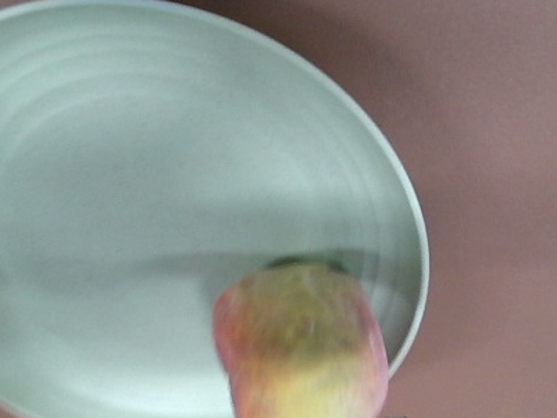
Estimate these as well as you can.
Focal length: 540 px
Euclidean distance the plate at 64,206 to the spot at 92,413:
4.6 inches
the spot at 299,149 camera distance:
8.1 inches
